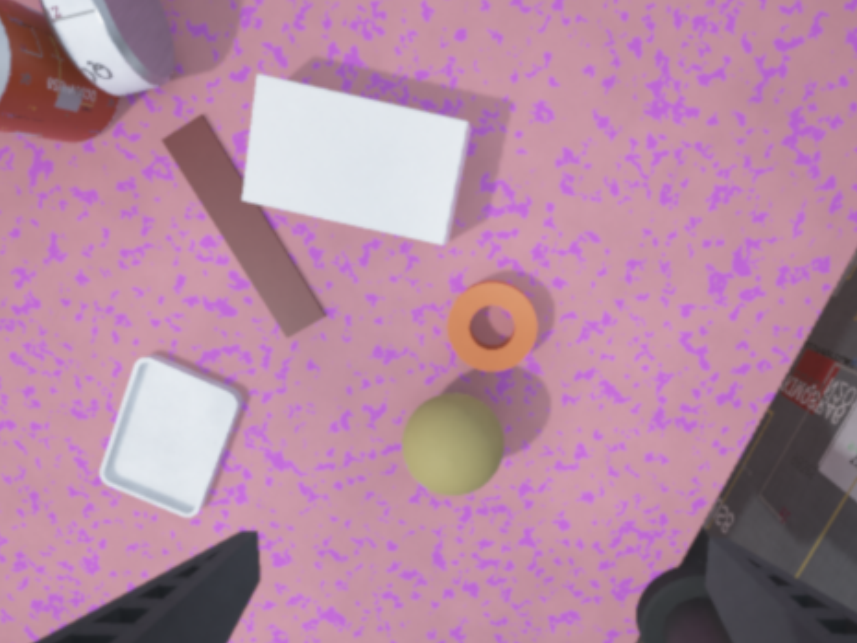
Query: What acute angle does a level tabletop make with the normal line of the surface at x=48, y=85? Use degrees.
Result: 0
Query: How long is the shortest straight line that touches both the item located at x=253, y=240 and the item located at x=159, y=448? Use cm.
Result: 5.8
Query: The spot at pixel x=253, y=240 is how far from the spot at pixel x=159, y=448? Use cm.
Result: 17.9
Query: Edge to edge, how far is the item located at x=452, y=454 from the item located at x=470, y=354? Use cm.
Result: 1.9
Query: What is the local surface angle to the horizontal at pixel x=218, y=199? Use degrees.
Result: 0
